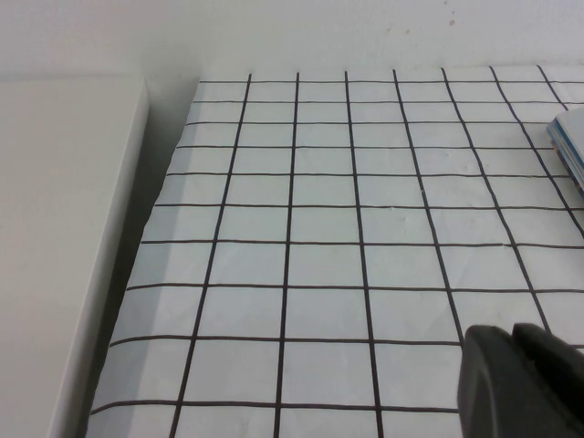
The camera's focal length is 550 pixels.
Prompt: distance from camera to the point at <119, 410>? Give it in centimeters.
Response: 30 centimeters

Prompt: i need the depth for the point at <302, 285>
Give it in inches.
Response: 15 inches

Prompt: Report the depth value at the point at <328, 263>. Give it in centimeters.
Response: 38 centimeters

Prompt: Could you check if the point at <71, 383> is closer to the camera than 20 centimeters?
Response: nope

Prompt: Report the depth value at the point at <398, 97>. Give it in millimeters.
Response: 571 millimeters

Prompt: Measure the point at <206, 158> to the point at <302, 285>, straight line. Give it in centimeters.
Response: 18 centimeters

